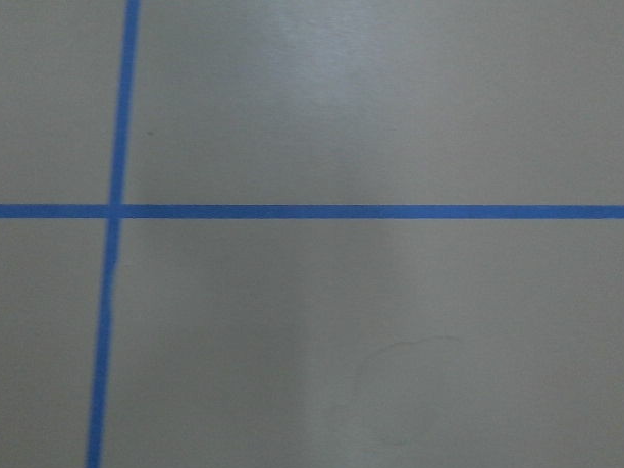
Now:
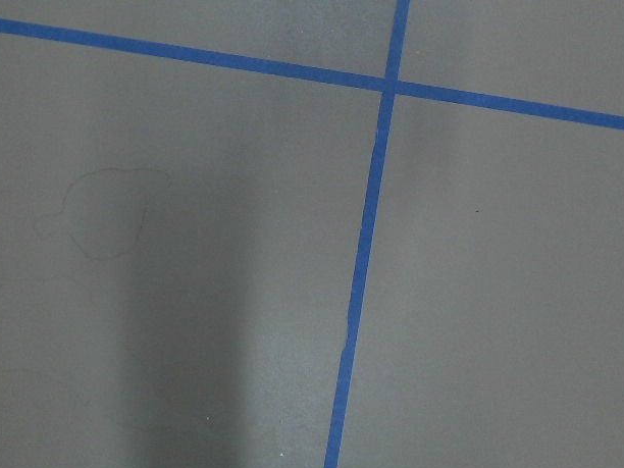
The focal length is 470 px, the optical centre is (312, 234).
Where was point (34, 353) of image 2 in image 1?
out of view
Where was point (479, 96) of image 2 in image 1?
out of view
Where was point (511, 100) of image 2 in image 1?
out of view
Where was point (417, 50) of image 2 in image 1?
out of view
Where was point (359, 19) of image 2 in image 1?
[619, 151]
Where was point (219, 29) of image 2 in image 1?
[486, 181]
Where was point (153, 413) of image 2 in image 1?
out of view
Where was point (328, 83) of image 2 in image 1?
[603, 217]
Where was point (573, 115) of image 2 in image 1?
out of view
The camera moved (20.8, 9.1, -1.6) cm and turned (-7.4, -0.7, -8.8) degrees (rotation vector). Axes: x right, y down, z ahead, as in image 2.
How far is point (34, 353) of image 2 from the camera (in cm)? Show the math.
Match in image 1: out of view, so can't triangulate
Depth by eye ≈ 35.6 cm
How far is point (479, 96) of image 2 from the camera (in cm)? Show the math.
Match in image 1: out of view, so can't triangulate
Depth by eye ≈ 35.9 cm
